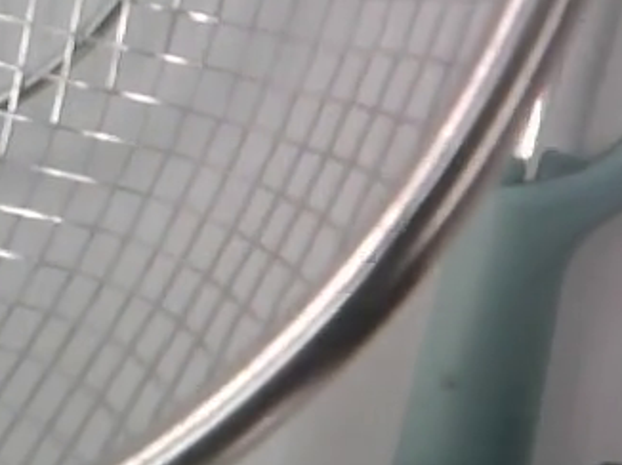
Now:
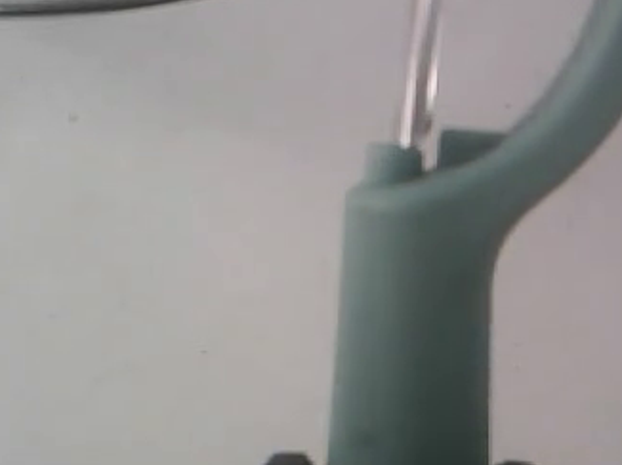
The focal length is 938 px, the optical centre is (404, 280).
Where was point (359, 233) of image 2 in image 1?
moved
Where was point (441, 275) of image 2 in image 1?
moved
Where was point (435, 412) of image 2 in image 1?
moved
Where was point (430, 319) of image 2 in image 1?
moved
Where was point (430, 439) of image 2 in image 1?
moved
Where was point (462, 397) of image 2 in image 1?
moved
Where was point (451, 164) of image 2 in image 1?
moved
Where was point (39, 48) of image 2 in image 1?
out of view
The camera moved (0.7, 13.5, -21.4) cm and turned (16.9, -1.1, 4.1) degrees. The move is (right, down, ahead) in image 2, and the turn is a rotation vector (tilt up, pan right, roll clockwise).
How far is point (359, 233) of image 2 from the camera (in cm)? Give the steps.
In image 1: it moved, so can't triangulate
Depth ≈ 11.1 cm
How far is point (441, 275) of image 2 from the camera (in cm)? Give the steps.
In image 1: it moved, so can't triangulate
Depth ≈ 10.9 cm
